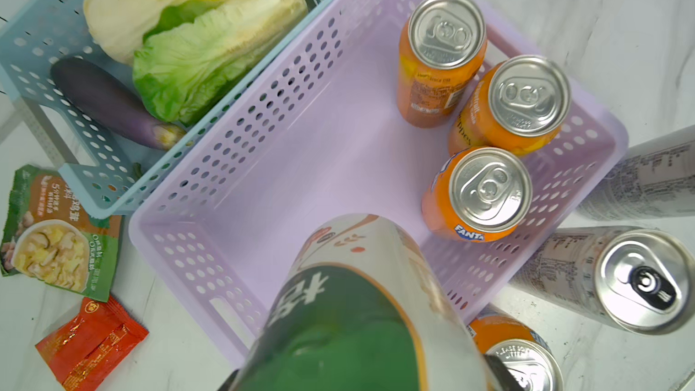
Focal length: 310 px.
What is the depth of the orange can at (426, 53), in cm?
22.3
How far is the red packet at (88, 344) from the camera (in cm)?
31.5
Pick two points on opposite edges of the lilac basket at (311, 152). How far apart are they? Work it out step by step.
Real size ≈ 24.5 cm
Edges: (252, 84), (489, 300)
Apparent size = √((489 - 252)² + (300 - 84)²) = 321 px
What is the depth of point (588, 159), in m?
0.248
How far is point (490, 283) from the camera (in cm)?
23.6
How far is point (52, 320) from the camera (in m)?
0.349
